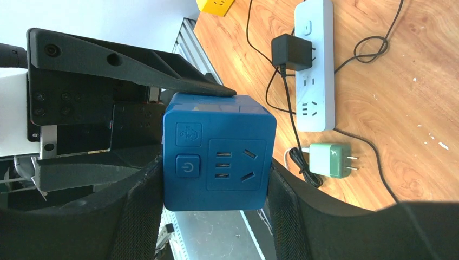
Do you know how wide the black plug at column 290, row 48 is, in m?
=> 0.054 meters
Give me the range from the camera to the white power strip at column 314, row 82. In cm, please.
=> 29.7 centimeters
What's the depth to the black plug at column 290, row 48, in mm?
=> 276 millimeters
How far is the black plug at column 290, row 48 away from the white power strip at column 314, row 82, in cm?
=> 5.5 centimeters
